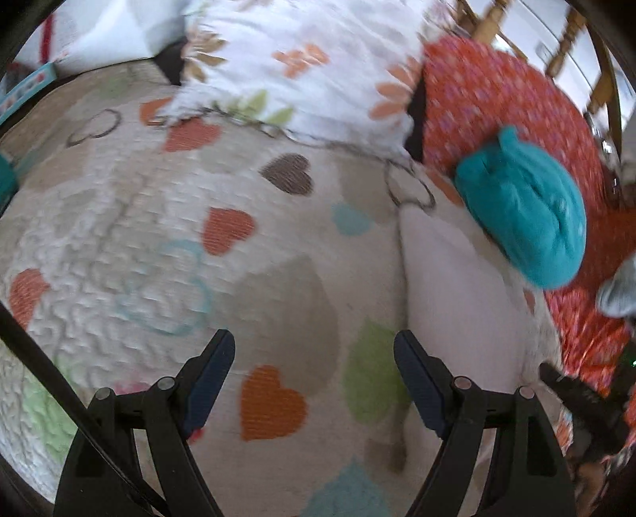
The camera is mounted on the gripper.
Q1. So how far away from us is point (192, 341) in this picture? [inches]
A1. 6.7

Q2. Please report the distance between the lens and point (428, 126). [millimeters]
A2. 405

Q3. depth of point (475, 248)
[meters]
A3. 0.345

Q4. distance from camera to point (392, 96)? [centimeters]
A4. 29.9

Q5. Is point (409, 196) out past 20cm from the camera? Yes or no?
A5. Yes.

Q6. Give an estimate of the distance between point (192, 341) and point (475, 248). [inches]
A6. 16.4

